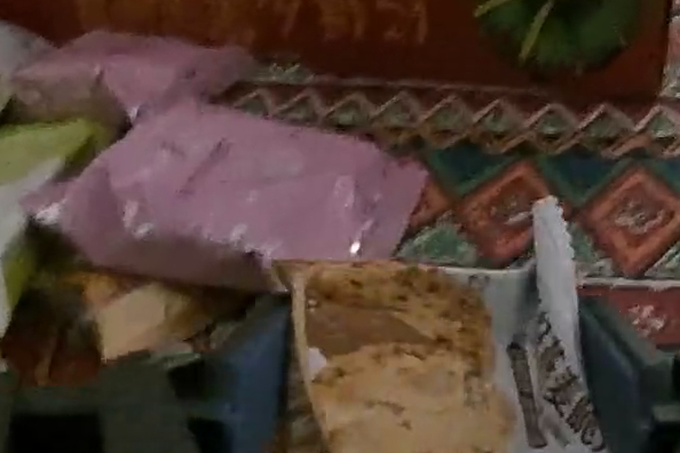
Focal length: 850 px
Please tell me how long the pink packet is.
I'd guess 8.7 centimetres.
Find the distance between the pink packet and the camera.
20.9 centimetres, roughly.
